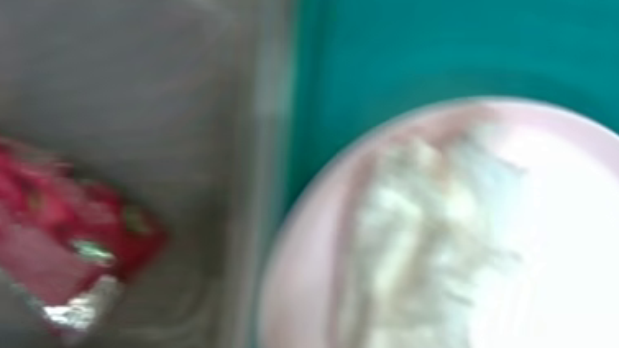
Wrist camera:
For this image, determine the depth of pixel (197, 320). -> Approximately 23.3 cm
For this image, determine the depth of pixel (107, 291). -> Approximately 20.8 cm
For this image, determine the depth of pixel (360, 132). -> Approximately 23.4 cm
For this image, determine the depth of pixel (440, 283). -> Approximately 22.9 cm
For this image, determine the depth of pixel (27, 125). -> Approximately 23.5 cm
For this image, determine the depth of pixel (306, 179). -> Approximately 23.4 cm
